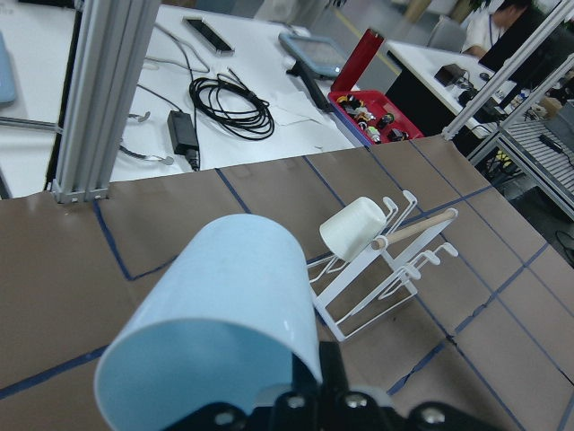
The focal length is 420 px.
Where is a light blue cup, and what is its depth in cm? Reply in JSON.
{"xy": [216, 331], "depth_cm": 18.3}
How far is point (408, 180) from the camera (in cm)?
120.3
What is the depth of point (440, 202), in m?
1.201
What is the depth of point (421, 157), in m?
1.377
